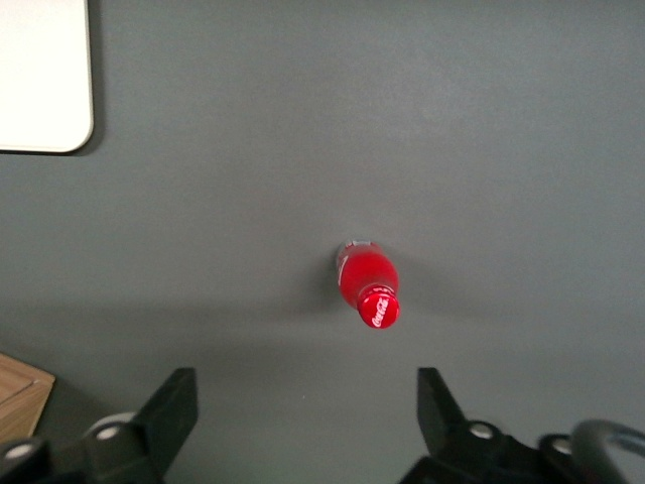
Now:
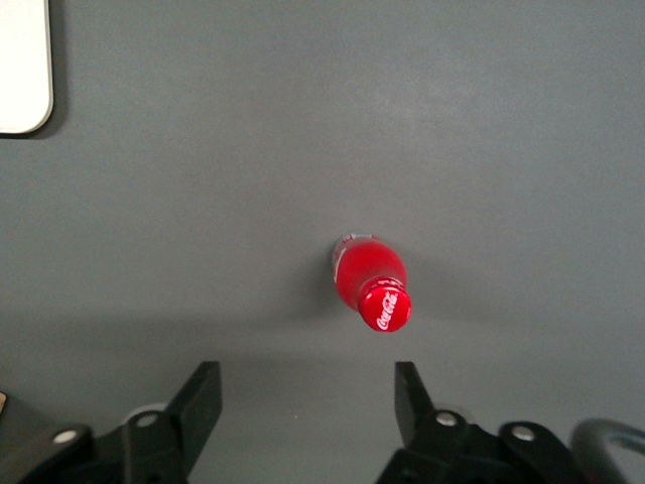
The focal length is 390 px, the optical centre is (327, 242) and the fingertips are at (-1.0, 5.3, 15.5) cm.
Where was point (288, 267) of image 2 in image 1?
[297, 268]
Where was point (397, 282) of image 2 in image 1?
[389, 289]
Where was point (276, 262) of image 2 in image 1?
[286, 263]
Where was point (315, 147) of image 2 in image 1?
[321, 163]
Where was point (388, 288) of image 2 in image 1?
[381, 295]
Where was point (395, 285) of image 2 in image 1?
[387, 292]
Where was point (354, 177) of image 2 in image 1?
[355, 190]
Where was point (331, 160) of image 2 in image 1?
[335, 175]
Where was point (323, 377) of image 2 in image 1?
[326, 363]
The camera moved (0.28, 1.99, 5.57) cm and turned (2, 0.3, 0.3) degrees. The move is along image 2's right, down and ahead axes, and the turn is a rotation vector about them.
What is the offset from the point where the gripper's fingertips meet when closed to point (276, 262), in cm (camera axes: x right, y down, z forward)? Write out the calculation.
Match in image 1: (286, 263)
Lens distortion: small
Without the rotation = (286, 263) rotated by (-2, -0.3, -0.3) degrees = (284, 277)
Parallax in y = 277 - 262 = 15 px
Pixels from centre = 277 - 242 = 35 px
Depth = (focal length * move down - pixels from centre * move ahead) / parallax = (390 * 1.99 - 35 * 5.57) / 15 = (776.1 - 194.95) / 15 = 581.15 / 15 = 38.7 cm
Right of the camera = (x - centre x) * depth / focal length = (276 - 327) * 38.7 / 390 = -5.1 cm
Down from the camera = (y - centre y) * depth / focal length = (262 - 242) * 38.7 / 390 = 2.0 cm
From the fingertips = (right, down, depth) - fingertips = (-5.1, 2.0, 38.7) - (-1.0, 5.3, 15.5) = (-4.1, -3.3, 23.2) cm
Between the fingers? no
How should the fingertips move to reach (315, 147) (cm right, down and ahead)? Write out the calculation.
Match in image 1: (321, 163)
Lens distortion: small
Without the rotation = (321, 163) rotated by (-2, -0.3, -0.3) degrees = (319, 177)
Parallax in y = 177 - 147 = 30 px
Pixels from centre = 177 - 242 = -65 px
Depth = (focal length * move down - pixels from centre * move ahead) / parallax = (390 * 1.99 - (-65) * 5.57) / 30 = (776.1 - (-362.05)) / 30 = 1138.15 / 30 = 37.9 cm
Right of the camera = (x - centre x) * depth / focal length = (315 - 327) * 37.9 / 390 = -1.2 cm
Down from the camera = (y - centre y) * depth / focal length = (147 - 242) * 37.9 / 390 = -9.2 cm
From the fingertips = (right, down, depth) - fingertips = (-1.2, -9.2, 37.9) - (-1.0, 5.3, 15.5) = (-0.2, -14.5, 22.4) cm
Between the fingers? no
